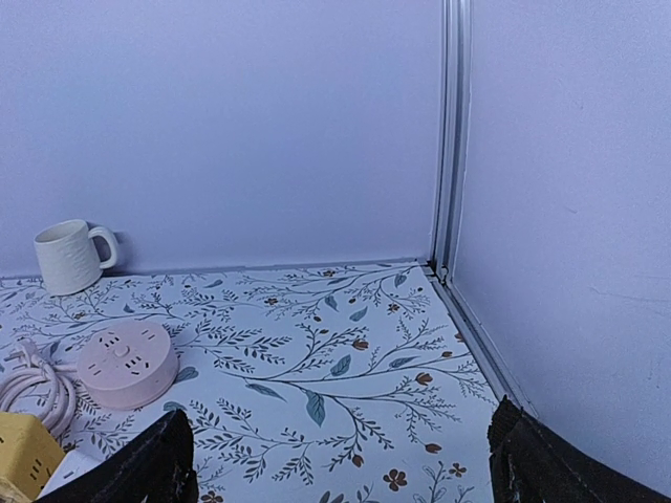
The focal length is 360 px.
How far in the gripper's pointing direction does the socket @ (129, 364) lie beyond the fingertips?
0.140 meters

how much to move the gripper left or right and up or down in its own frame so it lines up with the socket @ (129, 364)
Left: 0.186 meters, down: 0.120 meters

